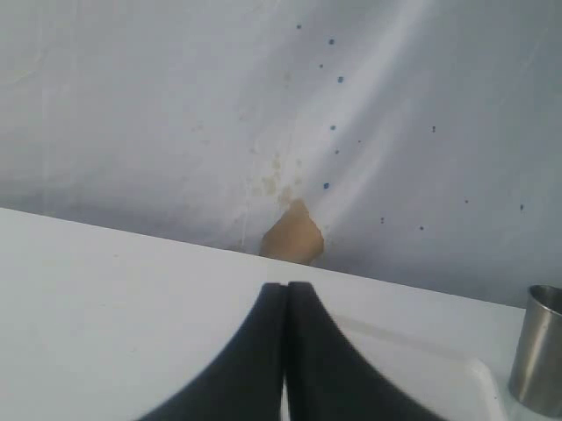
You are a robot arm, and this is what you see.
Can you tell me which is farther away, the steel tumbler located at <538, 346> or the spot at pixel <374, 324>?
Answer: spot at pixel <374, 324>
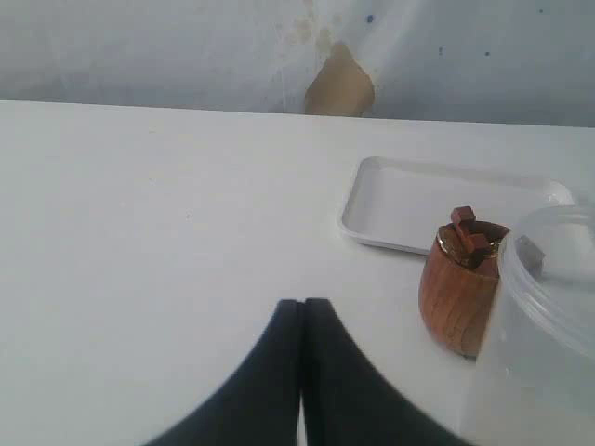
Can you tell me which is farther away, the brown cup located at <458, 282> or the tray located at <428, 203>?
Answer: tray
